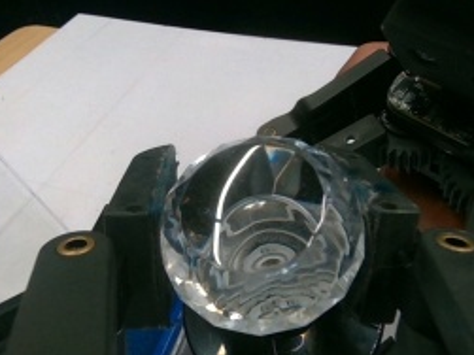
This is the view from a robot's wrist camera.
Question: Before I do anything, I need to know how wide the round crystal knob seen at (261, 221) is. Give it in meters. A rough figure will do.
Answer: Just about 0.04 m.

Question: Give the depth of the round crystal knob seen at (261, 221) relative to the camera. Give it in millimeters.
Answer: Close to 85 mm.

